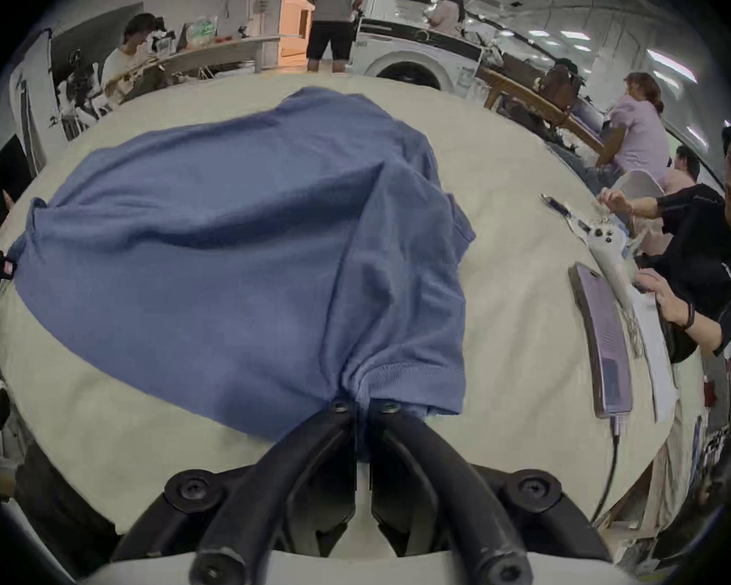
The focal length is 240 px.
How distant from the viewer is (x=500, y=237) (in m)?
0.194

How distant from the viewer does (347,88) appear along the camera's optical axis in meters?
0.431

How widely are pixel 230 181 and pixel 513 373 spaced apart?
0.868 feet

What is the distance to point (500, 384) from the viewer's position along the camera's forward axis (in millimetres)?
127

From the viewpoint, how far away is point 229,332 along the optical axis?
0.115m

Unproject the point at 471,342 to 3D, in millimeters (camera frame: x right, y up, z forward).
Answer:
(67, -32, 139)

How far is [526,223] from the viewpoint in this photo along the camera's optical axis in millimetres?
219

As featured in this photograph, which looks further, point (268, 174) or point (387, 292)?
point (268, 174)

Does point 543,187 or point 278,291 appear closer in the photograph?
point 278,291

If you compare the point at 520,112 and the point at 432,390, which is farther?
the point at 520,112

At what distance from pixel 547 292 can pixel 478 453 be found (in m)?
0.150

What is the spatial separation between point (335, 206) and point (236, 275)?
0.082 meters

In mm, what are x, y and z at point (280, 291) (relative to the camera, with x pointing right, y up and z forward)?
(-49, 0, 132)

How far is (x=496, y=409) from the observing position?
0.119 m

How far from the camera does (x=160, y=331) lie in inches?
4.18

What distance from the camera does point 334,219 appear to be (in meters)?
0.158

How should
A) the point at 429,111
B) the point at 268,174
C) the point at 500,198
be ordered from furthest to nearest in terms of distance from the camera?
1. the point at 429,111
2. the point at 500,198
3. the point at 268,174

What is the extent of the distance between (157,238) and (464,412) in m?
0.248

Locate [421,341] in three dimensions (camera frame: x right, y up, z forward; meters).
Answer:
(0.030, -0.025, 0.121)

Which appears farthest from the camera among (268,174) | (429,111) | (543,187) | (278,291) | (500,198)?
(429,111)

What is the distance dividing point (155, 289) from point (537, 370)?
10.62 inches

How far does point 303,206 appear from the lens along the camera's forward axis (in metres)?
0.155

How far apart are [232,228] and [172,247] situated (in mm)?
53
